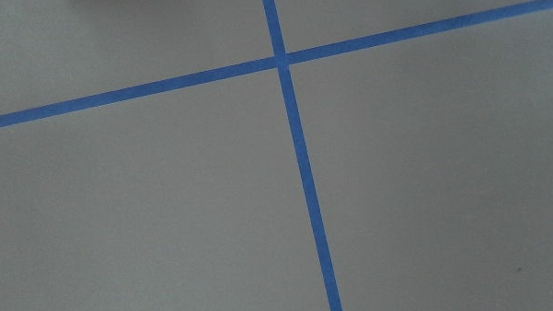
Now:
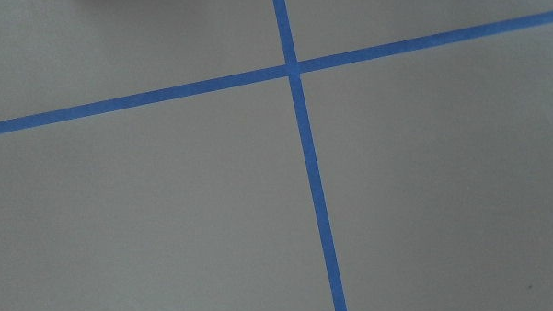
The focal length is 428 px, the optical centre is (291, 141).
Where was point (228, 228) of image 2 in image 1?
[220, 219]
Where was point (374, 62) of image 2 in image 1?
[362, 52]
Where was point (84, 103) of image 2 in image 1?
[77, 97]
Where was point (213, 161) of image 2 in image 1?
[204, 152]
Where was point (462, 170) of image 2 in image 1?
[450, 158]
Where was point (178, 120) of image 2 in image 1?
[170, 113]
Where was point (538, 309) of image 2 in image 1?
[529, 295]
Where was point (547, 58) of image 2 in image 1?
[531, 46]
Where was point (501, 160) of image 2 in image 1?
[489, 147]
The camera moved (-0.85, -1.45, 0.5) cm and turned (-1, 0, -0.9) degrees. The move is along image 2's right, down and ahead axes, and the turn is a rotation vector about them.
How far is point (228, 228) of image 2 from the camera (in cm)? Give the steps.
In image 1: (220, 219)
Lens distortion: small
With the camera's turn undone = (220, 219) rotated by (1, 0, 0.9) degrees = (219, 210)
Parallax in y = 210 − 228 = -18 px
Pixels from centre = 210 − 141 = 69 px
Depth = (focal length × move down − pixels from centre × move ahead) ÷ parallax = (428 × (-1.45) − 69 × 0.5) ÷ (-18) = (-620.6 − 34.5) ÷ (-18) = -655.1 ÷ (-18) = 36.4 cm
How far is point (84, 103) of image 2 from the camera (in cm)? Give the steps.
In image 1: (77, 97)
Lens distortion: small
With the camera's turn undone = (77, 97) rotated by (1, 0, 0.9) degrees = (77, 86)
Parallax in y = 86 − 103 = -17 px
Pixels from centre = 86 − 141 = -55 px
Depth = (focal length × move down − pixels from centre × move ahead) ÷ parallax = (428 × (-1.45) − (-55) × 0.5) ÷ (-17) = (-620.6 − (-27.5)) ÷ (-17) = -593.1 ÷ (-17) = 34.9 cm
